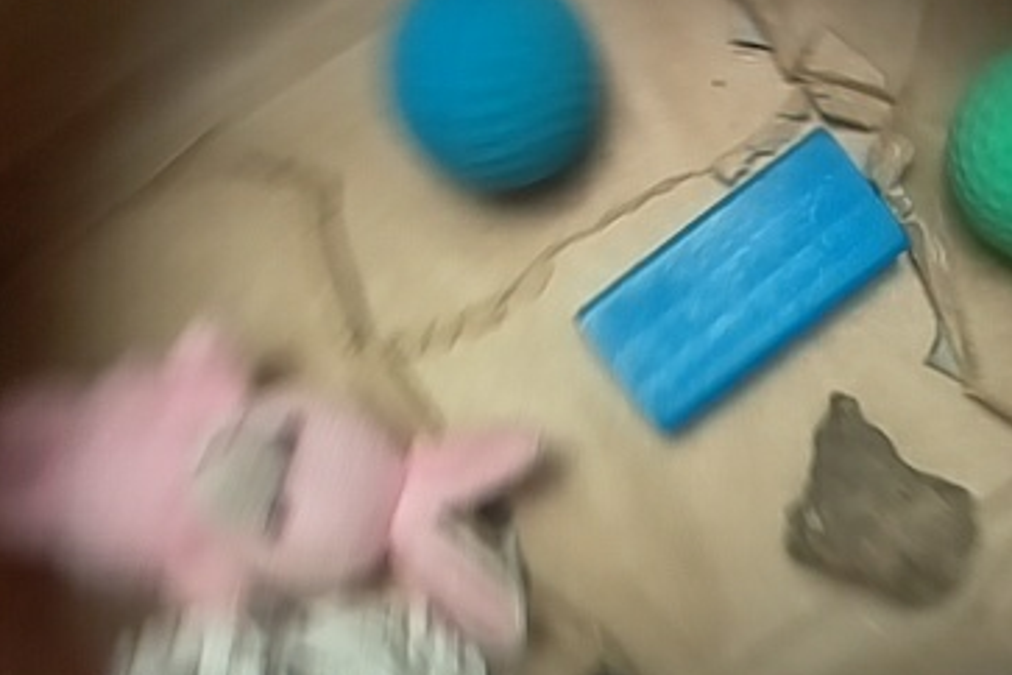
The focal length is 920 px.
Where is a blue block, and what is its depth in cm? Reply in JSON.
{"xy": [692, 322], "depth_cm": 17.9}
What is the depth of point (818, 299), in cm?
17.9
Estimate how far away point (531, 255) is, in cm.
19.2
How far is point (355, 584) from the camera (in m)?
0.167
